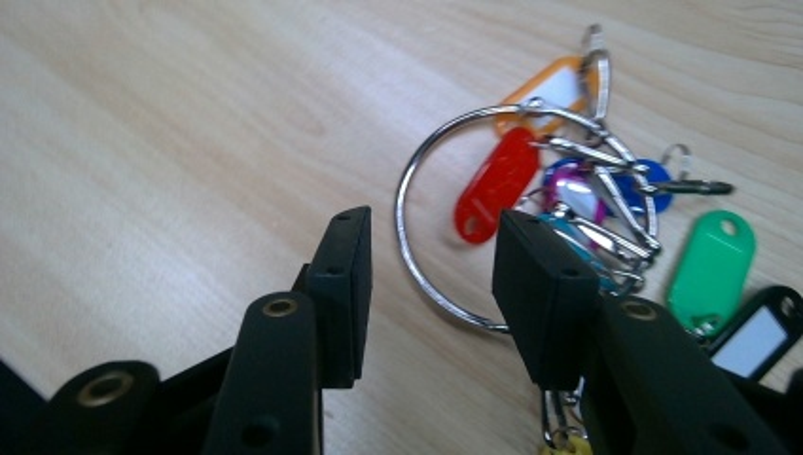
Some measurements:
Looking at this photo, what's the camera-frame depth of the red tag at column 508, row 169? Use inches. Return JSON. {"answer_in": 5.7}
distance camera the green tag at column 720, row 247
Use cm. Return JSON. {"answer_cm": 14.6}
